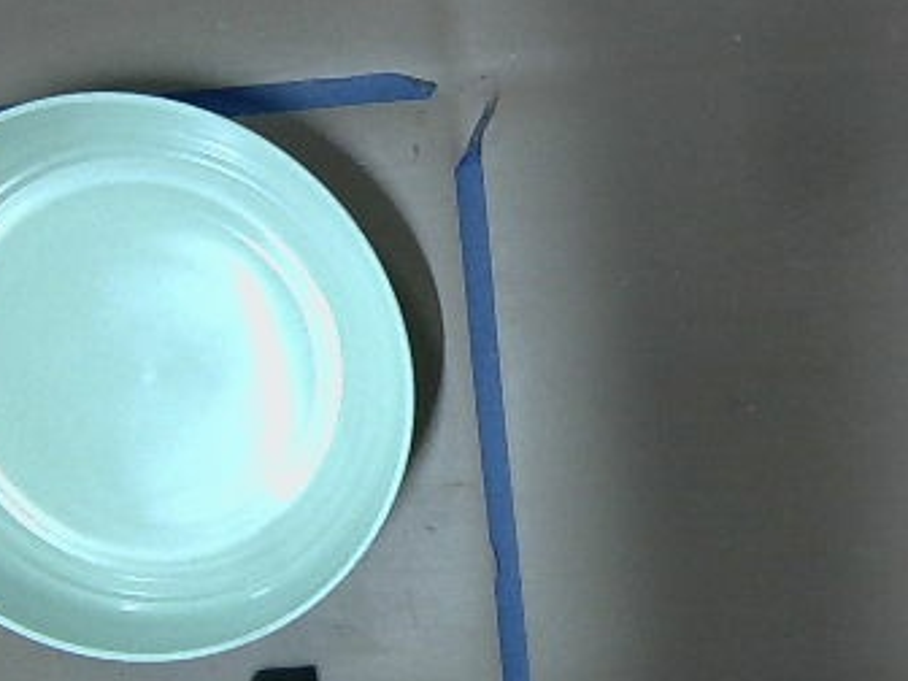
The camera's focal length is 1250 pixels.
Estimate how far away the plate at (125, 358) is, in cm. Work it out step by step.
Actual span ≈ 19.8 cm
Edge pixels: (125, 95), (125, 658)
Span in the image = 658 − 95 = 563 px
Distance from the camera = focal length × actual span ÷ span in the image = 1250 × 19.8 ÷ 563 = 44.0 cm
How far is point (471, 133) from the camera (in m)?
0.430
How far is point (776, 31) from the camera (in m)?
0.423
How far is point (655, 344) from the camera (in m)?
0.441
